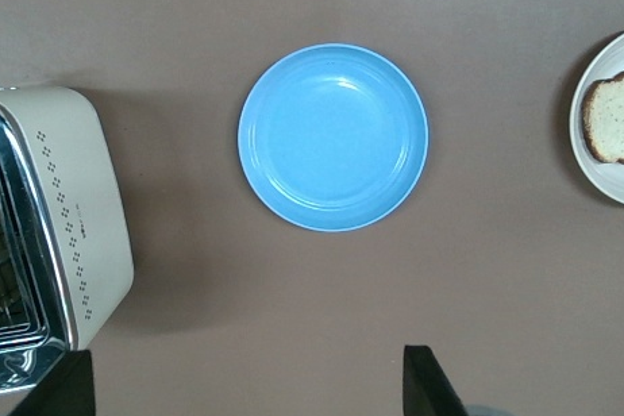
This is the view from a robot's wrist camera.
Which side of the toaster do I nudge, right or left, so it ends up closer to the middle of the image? Left
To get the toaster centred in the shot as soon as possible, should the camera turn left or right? Left
